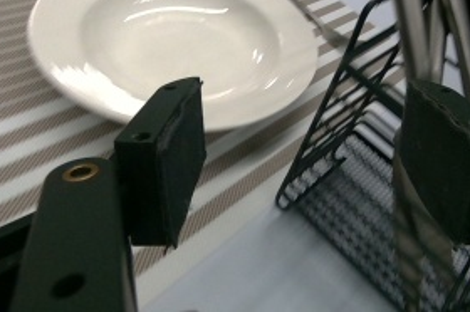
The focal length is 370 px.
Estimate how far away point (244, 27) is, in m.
0.333
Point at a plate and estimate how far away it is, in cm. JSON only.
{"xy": [148, 20], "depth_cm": 31.3}
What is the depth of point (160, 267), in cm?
19.5
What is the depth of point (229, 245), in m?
0.211
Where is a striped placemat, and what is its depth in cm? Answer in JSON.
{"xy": [7, 130], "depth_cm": 22.6}
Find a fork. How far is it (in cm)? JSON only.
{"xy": [336, 39], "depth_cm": 37.8}
